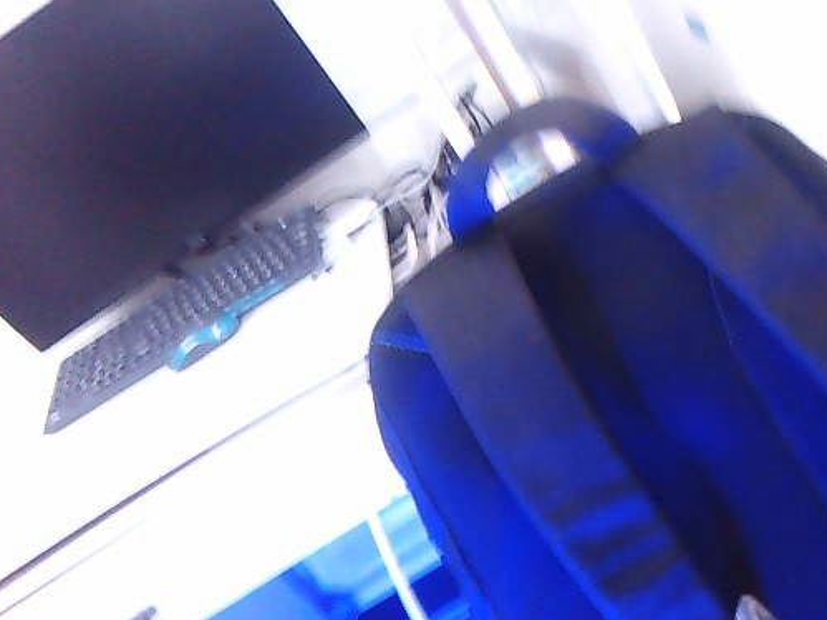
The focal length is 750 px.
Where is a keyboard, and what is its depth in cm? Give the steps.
Position in the image: (188, 310)
Endpoints: (48, 415), (322, 223)
Apparent size = √((322 − 48)² + (415 − 223)²) = 335 px
Actual size ≈ 41.1 cm
Distance = focal length × actual size ÷ apparent size = 750 × 41.1 ÷ 335 = 92.0 cm
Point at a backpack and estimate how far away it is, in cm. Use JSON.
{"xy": [650, 420], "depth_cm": 41.1}
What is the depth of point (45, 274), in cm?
91.5
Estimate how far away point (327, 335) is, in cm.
75.0
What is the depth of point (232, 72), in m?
0.866
